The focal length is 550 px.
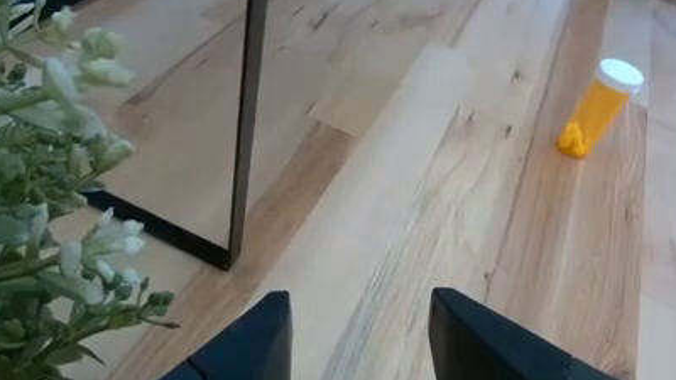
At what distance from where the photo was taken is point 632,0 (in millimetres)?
595

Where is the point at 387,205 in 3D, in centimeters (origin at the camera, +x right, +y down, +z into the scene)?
(2.7, 0.9, 30.6)

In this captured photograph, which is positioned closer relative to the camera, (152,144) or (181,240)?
(181,240)

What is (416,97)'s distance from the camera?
1.270 ft

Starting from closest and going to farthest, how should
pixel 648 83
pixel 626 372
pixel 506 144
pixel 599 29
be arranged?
pixel 626 372
pixel 506 144
pixel 648 83
pixel 599 29

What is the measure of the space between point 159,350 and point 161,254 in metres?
0.050

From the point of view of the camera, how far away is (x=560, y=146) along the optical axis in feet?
1.241

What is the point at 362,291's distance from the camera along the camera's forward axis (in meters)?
0.261

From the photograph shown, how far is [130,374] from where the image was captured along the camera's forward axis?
0.684 feet

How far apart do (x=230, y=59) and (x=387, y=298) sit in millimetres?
204

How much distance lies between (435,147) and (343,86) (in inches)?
3.02

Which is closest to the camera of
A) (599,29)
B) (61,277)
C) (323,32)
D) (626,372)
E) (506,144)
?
(61,277)

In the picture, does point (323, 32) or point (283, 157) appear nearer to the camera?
point (283, 157)

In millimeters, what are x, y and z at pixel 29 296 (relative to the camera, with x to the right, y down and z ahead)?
(-58, 20, 99)

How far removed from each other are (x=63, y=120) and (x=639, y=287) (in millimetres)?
303

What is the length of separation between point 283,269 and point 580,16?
1.412ft

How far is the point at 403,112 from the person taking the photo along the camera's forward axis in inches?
14.60

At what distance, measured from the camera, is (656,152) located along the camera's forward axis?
15.75 inches

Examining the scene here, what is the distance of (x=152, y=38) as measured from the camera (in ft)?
1.226

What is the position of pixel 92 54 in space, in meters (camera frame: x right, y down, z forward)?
(-0.050, -0.027, 0.110)

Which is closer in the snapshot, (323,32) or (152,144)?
(152,144)

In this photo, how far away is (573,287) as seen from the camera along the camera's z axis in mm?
292

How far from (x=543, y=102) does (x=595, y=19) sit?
0.186 meters
